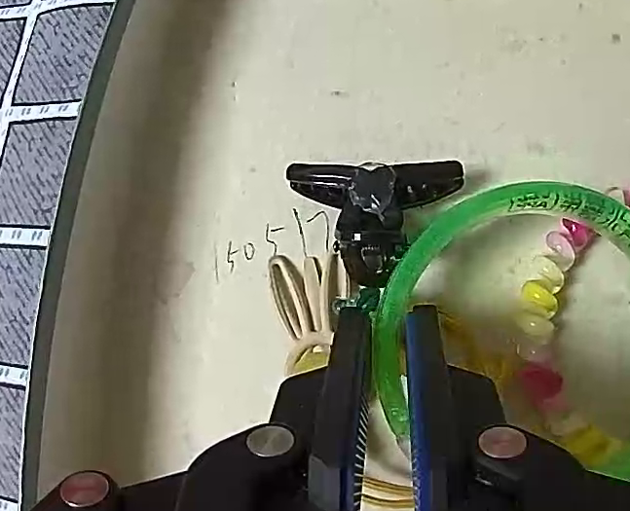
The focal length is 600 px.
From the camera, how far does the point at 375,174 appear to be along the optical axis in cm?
14.2

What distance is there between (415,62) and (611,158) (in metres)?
0.062

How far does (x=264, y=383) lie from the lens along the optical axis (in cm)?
15.2

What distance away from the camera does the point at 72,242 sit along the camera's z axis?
0.464 feet

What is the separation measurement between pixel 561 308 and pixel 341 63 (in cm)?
9.2

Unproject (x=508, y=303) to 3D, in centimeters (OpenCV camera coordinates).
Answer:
(4.8, 1.3, 14.5)

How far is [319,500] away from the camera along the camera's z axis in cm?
7.4

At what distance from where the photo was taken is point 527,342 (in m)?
0.140

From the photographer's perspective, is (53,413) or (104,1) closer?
(53,413)

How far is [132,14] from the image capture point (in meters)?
0.153

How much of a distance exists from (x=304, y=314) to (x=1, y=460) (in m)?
0.110

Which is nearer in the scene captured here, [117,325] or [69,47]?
[117,325]

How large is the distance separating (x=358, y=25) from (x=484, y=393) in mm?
118

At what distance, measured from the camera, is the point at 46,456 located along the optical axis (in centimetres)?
13.2

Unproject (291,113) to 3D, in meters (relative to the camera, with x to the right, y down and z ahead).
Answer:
(-0.007, -0.040, 0.166)

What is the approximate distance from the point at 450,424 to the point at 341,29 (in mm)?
126

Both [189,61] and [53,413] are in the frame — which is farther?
[189,61]

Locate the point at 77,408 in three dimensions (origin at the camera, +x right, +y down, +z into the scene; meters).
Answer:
(-0.062, 0.041, 0.144)

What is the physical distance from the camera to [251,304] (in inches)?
6.17

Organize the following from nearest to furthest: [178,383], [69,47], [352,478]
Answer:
[352,478] < [178,383] < [69,47]

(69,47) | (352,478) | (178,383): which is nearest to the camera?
(352,478)

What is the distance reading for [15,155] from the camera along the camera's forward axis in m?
0.182

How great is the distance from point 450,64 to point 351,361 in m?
0.101
